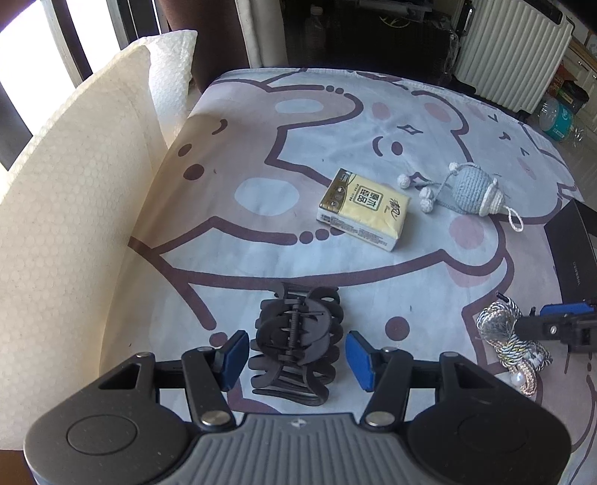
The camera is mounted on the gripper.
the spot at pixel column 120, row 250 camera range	24 cm
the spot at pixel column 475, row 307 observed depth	22 cm
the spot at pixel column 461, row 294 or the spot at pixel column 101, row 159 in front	the spot at pixel column 101, row 159
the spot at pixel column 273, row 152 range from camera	29 cm
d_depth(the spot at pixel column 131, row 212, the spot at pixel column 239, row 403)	6 cm
